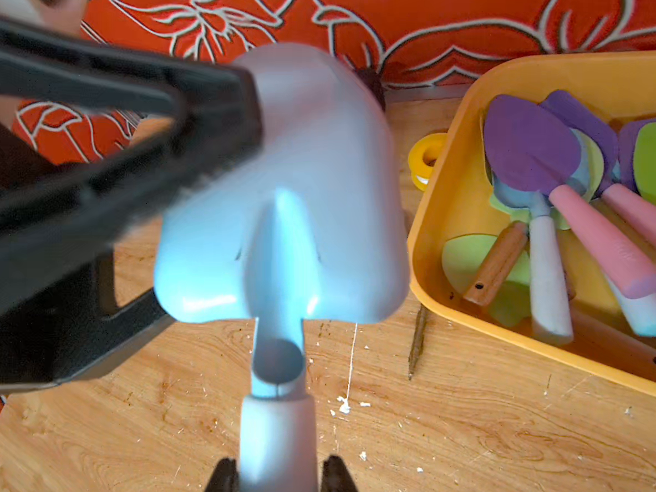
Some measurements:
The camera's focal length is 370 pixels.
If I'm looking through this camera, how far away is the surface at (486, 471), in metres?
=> 0.316
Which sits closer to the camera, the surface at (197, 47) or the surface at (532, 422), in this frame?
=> surface at (532, 422)
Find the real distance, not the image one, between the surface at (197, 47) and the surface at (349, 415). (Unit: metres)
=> 0.535
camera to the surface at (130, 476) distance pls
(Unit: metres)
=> 0.419
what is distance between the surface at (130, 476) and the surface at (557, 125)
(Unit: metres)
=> 0.583
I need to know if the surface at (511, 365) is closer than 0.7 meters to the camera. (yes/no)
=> Yes.
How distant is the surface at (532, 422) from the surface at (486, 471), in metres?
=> 0.052
